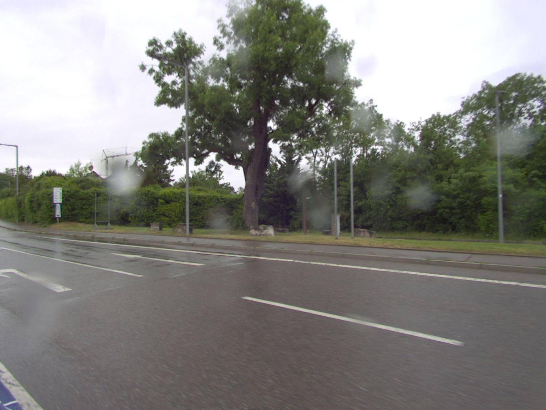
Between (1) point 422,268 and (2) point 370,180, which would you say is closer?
(1) point 422,268

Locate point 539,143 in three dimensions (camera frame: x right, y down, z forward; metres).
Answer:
(15.15, -3.41, 20.37)

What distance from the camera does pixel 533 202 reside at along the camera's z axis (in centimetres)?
1937

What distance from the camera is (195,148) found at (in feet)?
62.7

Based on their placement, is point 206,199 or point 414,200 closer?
point 414,200

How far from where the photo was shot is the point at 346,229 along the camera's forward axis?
1379 inches

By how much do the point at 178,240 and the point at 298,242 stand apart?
18.7 feet

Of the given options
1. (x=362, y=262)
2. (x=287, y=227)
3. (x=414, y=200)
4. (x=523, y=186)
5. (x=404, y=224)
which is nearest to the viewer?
(x=362, y=262)

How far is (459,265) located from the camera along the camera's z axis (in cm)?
801

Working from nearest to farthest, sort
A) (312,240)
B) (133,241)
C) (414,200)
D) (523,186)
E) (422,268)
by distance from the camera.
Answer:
(422,268) → (312,240) → (133,241) → (523,186) → (414,200)

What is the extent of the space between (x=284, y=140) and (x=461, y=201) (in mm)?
13239

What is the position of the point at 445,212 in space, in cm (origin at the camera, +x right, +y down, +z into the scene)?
(1134, 49, 2326)

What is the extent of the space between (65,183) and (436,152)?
3200cm

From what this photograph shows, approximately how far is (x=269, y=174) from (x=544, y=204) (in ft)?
48.3

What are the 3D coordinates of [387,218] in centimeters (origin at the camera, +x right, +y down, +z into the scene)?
(925, 106, 2832)

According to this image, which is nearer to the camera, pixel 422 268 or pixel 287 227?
pixel 422 268

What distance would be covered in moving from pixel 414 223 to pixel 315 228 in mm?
11796

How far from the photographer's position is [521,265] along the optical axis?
7.45 meters

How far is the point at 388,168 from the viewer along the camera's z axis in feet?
113

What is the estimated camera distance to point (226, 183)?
44.0 m

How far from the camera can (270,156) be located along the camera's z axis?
67.4 ft

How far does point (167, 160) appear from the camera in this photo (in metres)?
19.6

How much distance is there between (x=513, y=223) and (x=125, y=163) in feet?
100
